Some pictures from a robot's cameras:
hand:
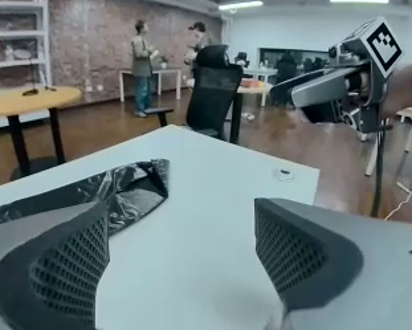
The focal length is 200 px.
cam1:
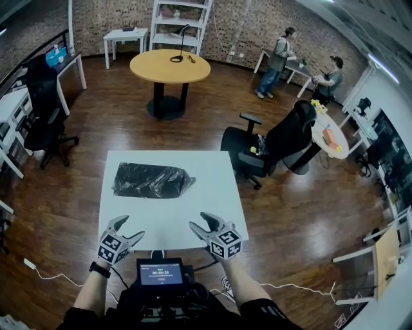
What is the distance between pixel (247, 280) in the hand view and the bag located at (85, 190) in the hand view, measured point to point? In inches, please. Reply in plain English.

The distance is about 15.4 inches.

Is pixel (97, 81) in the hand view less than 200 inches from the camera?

Yes.

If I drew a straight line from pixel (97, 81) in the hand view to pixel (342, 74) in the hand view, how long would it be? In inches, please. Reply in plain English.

Around 170.0 inches.

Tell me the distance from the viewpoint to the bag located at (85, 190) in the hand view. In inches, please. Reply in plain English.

17.6 inches from the camera.

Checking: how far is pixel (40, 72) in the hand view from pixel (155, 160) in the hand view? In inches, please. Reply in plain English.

About 142.4 inches, straight-line.

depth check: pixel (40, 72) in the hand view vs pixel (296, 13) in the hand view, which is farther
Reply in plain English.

Pixel (296, 13) in the hand view is more distant.

